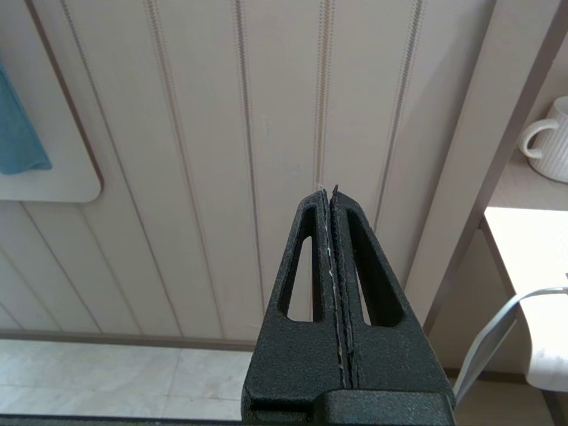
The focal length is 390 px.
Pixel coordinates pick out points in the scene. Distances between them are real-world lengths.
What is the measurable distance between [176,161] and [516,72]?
49.7 cm

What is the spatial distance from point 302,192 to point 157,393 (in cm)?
62.2

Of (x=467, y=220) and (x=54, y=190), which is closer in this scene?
(x=467, y=220)

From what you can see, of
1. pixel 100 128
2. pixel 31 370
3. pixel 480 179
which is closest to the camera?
pixel 480 179

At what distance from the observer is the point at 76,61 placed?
0.553m

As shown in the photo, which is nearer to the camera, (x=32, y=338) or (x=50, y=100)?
(x=50, y=100)

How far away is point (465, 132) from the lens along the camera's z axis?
1.662 ft

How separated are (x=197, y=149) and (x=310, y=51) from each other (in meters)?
0.237

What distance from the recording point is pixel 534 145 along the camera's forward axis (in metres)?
0.550

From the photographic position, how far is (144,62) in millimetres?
547

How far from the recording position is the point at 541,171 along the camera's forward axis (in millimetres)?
545

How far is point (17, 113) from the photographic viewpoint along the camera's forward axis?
589mm

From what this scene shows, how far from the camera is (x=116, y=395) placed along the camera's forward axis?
0.914 metres

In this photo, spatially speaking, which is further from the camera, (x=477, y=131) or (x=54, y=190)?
(x=54, y=190)

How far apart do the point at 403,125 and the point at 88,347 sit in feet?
3.092

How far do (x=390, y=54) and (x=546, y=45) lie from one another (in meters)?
0.218

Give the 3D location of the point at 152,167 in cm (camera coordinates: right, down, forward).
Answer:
(-22.3, -7.7, 66.1)

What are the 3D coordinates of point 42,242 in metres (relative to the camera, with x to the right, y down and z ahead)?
(-0.494, 0.061, 0.797)

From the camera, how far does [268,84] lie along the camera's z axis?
0.554m

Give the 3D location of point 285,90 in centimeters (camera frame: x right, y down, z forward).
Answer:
(0.3, -17.7, 55.9)

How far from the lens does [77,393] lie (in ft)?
3.027

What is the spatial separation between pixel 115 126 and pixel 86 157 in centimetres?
7.8

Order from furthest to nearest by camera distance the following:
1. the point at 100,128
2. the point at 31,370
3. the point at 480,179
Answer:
the point at 31,370, the point at 100,128, the point at 480,179
